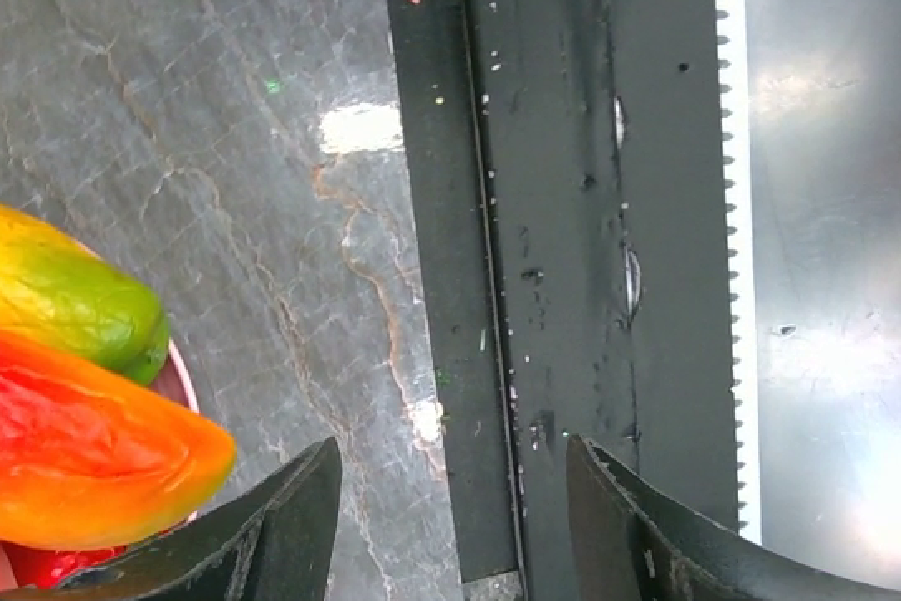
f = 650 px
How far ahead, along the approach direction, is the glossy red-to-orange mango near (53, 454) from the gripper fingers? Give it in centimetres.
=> 1.3 cm
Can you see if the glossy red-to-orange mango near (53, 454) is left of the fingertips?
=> yes
